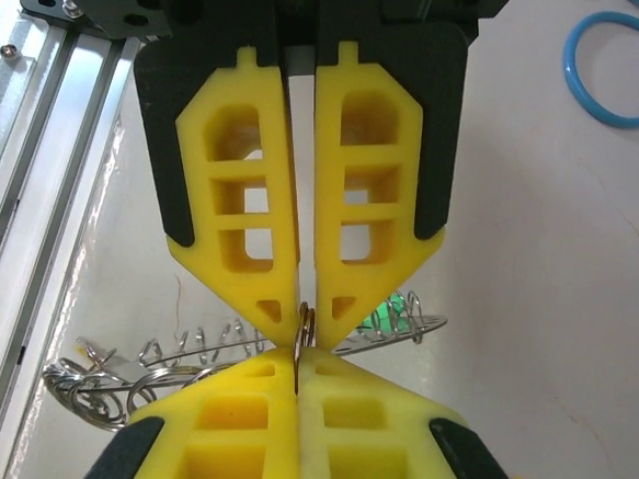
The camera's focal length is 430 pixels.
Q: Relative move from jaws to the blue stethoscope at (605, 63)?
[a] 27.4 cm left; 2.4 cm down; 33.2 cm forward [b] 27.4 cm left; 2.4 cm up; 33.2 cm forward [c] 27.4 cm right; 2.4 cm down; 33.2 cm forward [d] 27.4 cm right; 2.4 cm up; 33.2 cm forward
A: d
